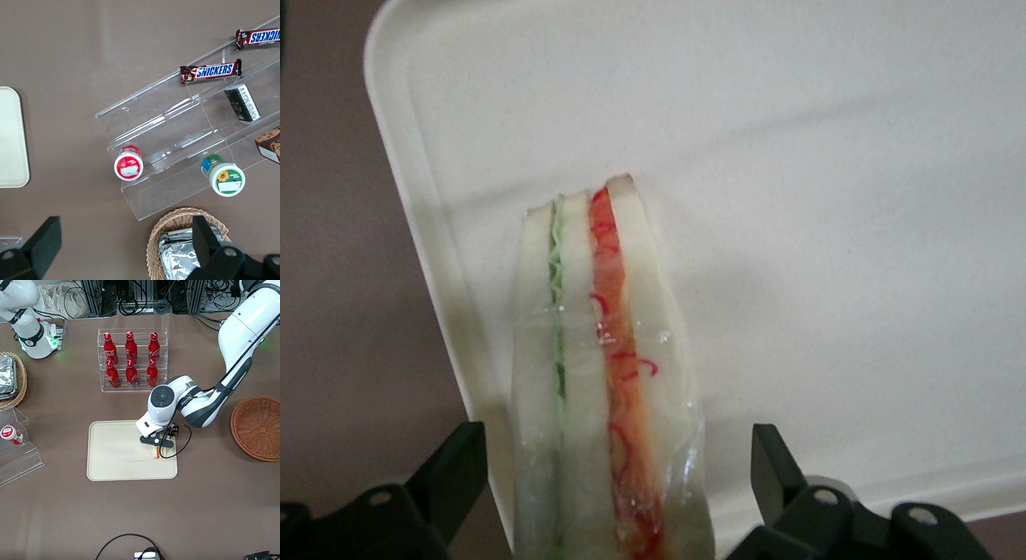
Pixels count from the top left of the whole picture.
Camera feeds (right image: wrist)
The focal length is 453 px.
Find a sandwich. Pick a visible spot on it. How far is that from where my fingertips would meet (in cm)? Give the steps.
Where the fingertips would meet: pixel (622, 431), depth ≈ 16.3 cm
Sandwich: pixel (605, 385), depth ≈ 14.0 cm
Ahead = object depth - fingertip depth = 14.0 - 16.3 = -2.3 cm
Right of the fingertips ≈ -0.3 cm
Down from the fingertips ≈ -2.2 cm
Distance = √(ahead² + right² + down²) = √((-2.3)² + (-0.3)² + (-2.2)²) = 3.2 cm
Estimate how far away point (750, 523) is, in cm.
21.3
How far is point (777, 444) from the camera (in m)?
0.130
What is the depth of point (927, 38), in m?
0.182
